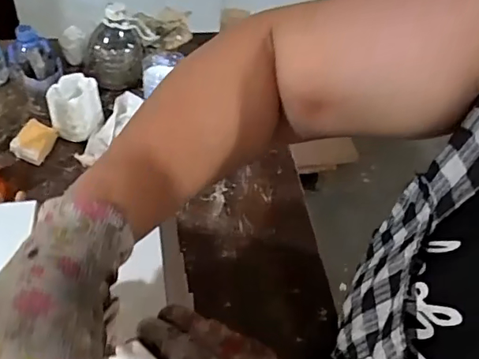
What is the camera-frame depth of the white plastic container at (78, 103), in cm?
78.4
